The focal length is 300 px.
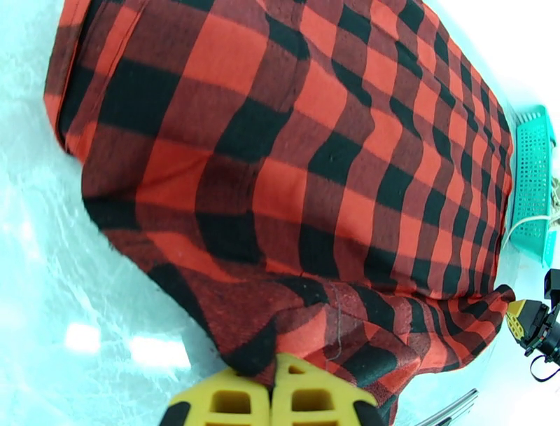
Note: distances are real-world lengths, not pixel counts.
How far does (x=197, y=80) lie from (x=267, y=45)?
0.05 metres

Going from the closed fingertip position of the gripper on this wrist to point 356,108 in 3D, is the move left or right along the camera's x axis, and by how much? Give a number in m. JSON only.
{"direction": "right", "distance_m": 0.067}

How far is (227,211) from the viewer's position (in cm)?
18.9

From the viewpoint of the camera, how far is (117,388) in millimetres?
168

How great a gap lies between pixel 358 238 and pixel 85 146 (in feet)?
0.70

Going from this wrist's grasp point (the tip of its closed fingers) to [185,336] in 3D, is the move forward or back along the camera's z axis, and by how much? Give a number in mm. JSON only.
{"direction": "forward", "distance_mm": 100}

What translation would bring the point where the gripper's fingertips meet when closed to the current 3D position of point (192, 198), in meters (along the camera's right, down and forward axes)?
(-0.052, -0.061, 0.087)

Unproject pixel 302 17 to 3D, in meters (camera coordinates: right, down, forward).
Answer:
(0.025, -0.165, 0.196)

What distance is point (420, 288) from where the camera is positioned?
0.29 metres

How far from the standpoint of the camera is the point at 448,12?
315mm

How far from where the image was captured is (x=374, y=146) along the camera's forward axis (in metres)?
0.24

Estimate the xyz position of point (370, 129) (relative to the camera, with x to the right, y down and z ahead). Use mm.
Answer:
(84, -77, 233)

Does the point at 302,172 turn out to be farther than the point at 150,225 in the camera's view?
Yes

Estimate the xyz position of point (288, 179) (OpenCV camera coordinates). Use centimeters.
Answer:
(1.2, -2.8, 20.5)

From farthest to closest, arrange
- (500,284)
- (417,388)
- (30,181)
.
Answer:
(500,284) → (417,388) → (30,181)

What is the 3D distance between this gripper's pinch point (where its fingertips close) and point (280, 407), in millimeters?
31

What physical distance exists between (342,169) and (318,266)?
3.07 inches

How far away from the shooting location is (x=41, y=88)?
127mm

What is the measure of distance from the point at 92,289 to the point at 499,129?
2.037 ft

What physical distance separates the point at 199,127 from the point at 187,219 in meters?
0.06

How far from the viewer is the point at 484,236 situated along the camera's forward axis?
0.38 metres

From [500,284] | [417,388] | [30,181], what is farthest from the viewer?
[500,284]

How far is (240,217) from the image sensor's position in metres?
0.19

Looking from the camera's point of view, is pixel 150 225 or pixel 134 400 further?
pixel 134 400

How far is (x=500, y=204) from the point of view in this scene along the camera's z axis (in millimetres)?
413

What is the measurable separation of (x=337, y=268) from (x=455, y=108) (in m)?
0.27

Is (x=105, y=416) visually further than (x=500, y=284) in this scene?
No
